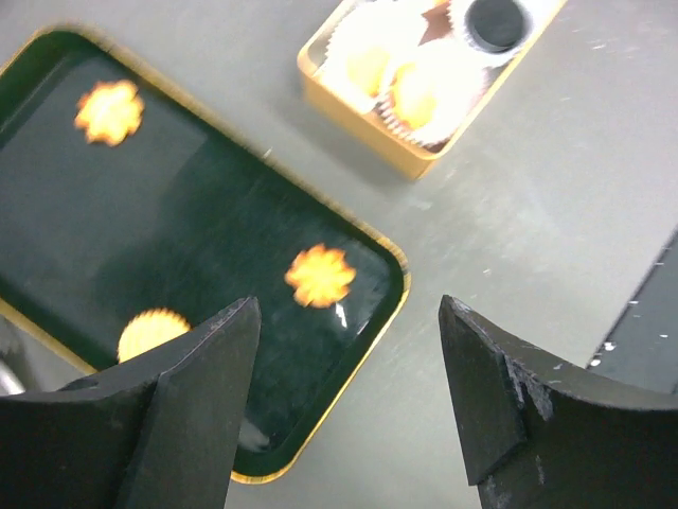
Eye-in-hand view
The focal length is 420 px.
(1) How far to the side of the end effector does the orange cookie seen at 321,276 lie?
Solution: 1.8 cm to the left
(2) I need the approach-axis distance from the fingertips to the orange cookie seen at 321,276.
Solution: ~9.3 cm
